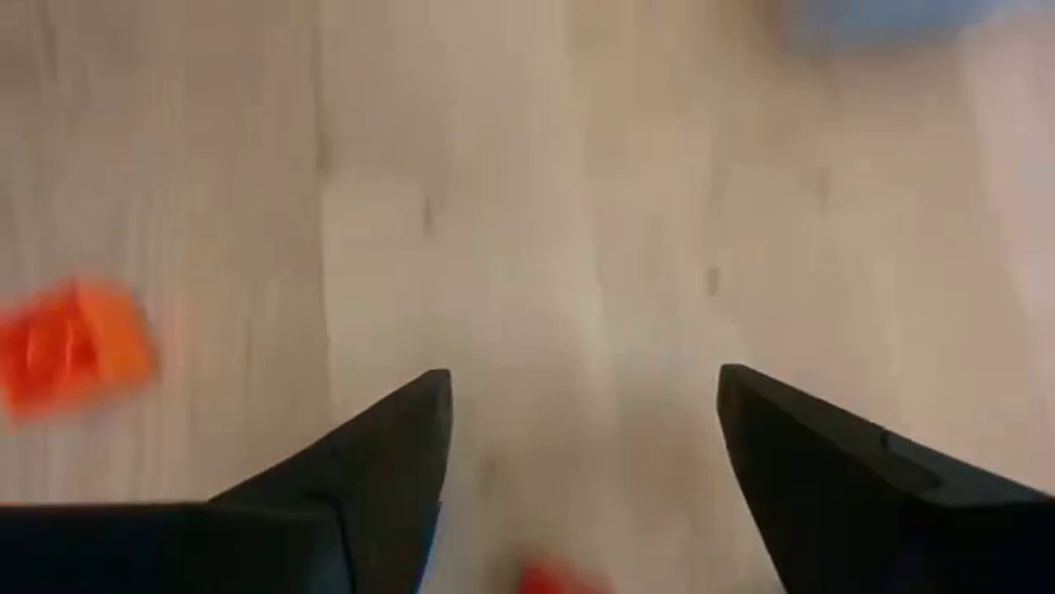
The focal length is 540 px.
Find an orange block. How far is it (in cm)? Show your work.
Location: (75, 345)
Opposite edges: (48, 292), (88, 401)
Span in the image = sqrt((88 - 48)^2 + (401 - 292)^2) = 116 px
Real span: about 3.5 cm
Distance from the camera = focal length * real span / span in the image = 540 * 3.5 / 116 = 16.3 cm
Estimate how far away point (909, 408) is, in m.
0.177
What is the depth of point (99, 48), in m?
0.194
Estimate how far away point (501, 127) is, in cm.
19.1
